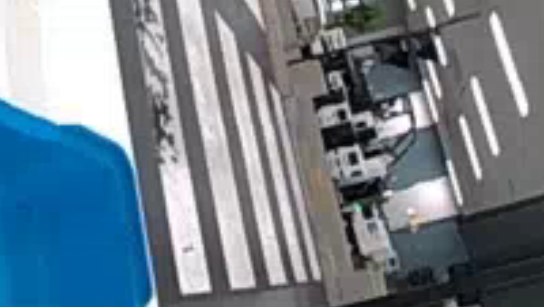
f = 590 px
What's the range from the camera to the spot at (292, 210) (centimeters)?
565.2 centimeters
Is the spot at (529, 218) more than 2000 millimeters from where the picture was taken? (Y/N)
N
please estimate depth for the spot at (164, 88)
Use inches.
121.4 inches
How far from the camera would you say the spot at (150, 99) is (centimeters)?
288.1 centimeters
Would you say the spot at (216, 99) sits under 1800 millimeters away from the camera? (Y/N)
N
